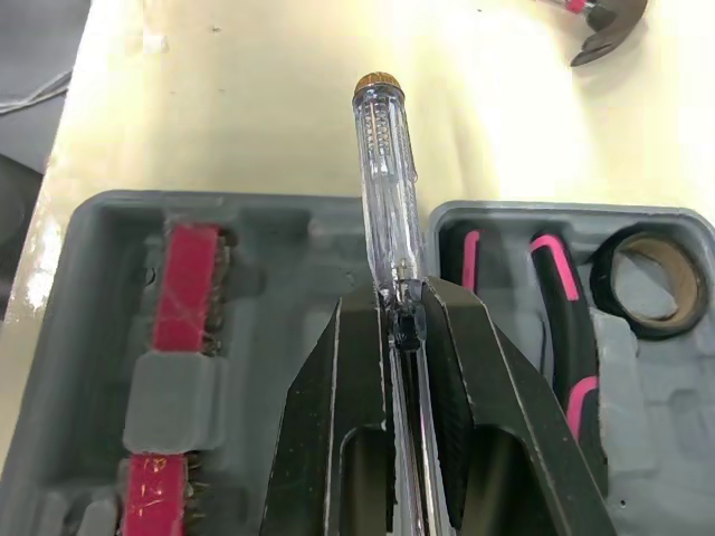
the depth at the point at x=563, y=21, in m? Around 0.227 m.
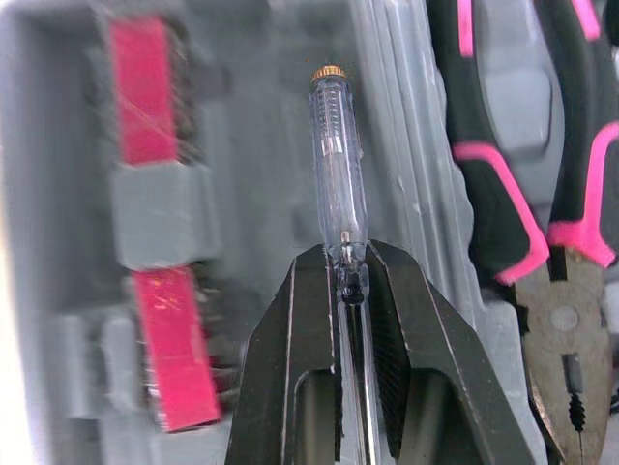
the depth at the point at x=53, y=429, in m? Around 0.113 m.
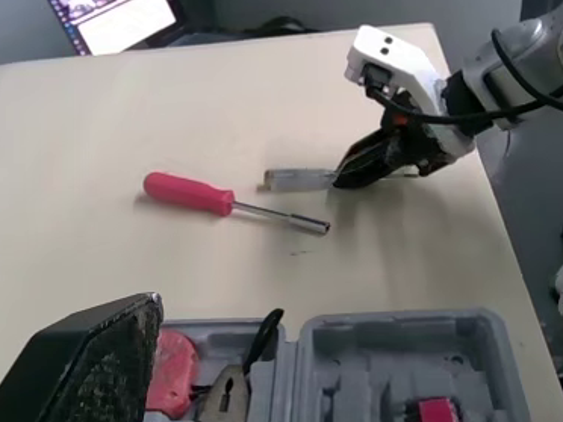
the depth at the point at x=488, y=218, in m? Around 0.430 m.
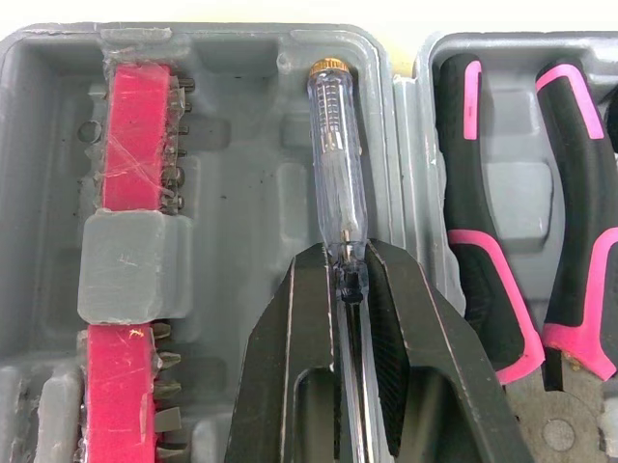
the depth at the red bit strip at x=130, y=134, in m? Around 0.099 m.
